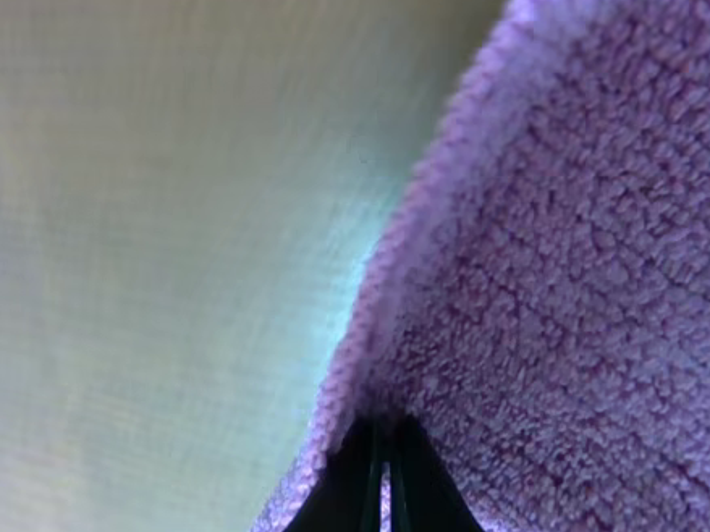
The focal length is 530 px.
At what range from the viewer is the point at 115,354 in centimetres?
11.8

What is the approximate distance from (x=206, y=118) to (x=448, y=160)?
4.3cm

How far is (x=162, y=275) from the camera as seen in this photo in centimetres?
10.6

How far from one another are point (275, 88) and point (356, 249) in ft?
0.095

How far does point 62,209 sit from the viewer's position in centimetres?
11.0

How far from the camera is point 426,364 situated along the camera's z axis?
8.6 centimetres

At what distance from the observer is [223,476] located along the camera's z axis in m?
0.118

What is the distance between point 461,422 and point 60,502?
0.118 m

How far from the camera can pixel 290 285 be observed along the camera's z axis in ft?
0.313

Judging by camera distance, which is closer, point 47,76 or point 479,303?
point 479,303

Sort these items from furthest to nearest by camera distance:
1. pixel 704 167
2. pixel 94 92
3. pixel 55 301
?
pixel 55 301
pixel 94 92
pixel 704 167

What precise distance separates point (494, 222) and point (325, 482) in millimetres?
43

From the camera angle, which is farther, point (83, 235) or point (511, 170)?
point (83, 235)

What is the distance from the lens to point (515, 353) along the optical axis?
81mm

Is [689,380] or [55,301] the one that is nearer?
[689,380]

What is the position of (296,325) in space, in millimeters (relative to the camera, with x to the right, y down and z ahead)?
(-11, 11, 98)

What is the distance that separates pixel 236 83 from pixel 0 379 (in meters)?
0.104

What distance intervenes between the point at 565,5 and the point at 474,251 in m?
0.035

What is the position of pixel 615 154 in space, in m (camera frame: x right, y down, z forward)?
(0.035, -0.015, 0.069)

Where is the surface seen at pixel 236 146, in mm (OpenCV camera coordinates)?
(-20, -20, 90)

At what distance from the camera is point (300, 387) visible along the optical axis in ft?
0.334

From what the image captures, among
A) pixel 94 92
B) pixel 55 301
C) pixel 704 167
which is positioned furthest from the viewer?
pixel 55 301

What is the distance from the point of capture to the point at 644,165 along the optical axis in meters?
0.068
